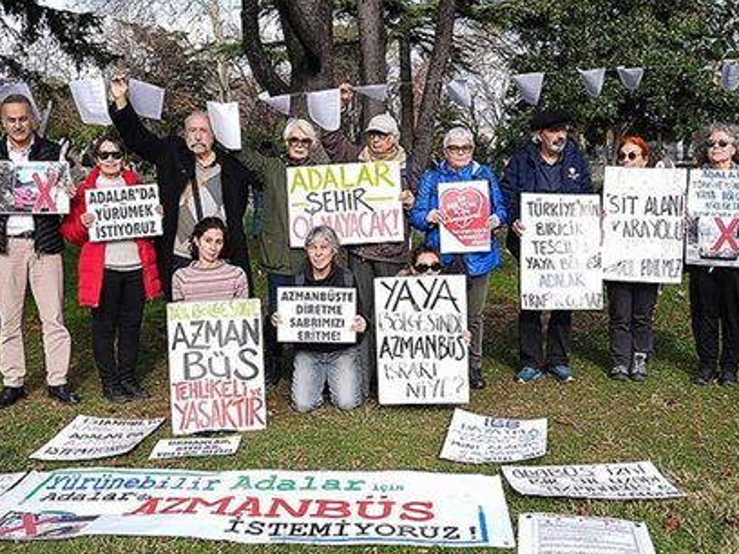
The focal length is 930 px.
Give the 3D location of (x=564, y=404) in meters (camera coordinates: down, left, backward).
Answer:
(0.84, -1.27, -6.14)

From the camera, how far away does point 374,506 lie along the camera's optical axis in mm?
4349

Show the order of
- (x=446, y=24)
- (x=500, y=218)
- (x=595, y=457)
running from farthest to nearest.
(x=446, y=24) > (x=500, y=218) > (x=595, y=457)

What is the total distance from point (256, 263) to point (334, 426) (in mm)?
8164

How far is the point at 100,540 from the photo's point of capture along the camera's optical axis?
400 centimetres

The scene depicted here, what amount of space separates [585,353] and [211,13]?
25254mm

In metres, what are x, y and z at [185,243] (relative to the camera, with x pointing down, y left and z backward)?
(-0.22, 1.22, -6.13)

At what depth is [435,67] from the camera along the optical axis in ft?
30.6

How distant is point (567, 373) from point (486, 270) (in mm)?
1025

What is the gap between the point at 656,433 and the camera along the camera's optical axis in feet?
18.0

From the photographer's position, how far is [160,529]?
4.08 meters

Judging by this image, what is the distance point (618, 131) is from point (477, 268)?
917 inches

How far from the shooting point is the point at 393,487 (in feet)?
15.0

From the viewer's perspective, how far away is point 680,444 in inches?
208

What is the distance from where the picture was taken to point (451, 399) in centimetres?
600

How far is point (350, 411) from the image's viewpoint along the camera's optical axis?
5.98 meters

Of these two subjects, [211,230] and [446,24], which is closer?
[211,230]

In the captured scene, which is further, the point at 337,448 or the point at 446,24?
the point at 446,24

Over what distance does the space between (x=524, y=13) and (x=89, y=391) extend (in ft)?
61.6

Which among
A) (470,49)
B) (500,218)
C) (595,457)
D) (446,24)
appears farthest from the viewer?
(470,49)

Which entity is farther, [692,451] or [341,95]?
[341,95]

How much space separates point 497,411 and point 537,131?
1.95 m

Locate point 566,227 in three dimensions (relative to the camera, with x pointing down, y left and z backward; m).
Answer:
(-0.35, -1.37, -6.50)
